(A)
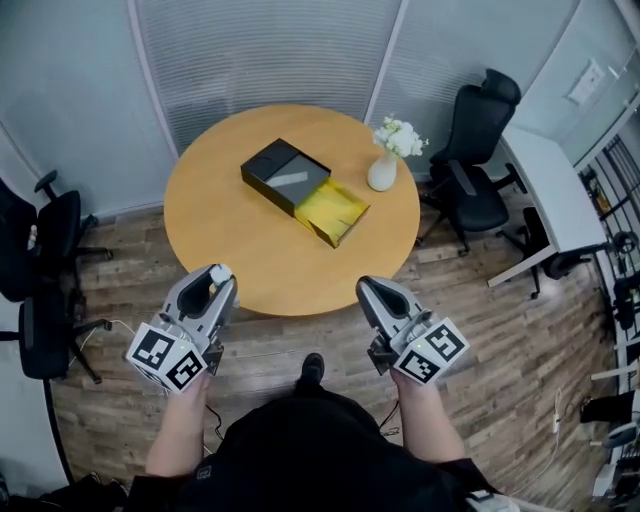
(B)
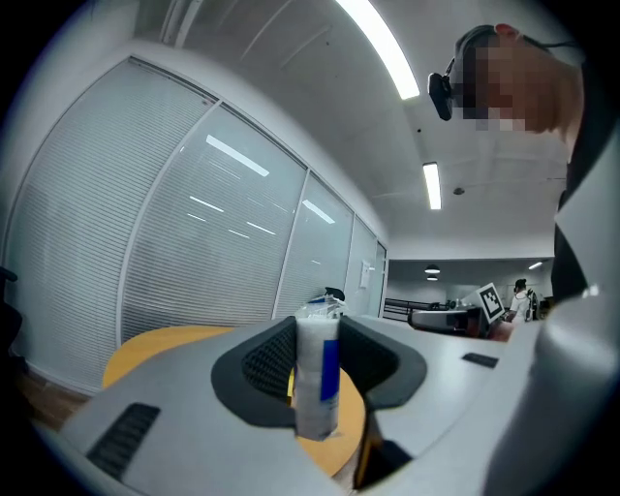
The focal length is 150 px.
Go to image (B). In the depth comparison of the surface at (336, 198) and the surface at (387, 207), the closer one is the surface at (336, 198).
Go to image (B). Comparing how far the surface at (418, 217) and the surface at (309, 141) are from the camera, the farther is the surface at (418, 217).
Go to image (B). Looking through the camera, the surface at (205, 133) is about 0.76 meters away.
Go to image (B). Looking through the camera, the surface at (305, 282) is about 1.46 meters away.
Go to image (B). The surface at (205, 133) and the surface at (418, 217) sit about 4.39 meters from each other.
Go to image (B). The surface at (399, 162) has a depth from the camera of 2.21 meters.
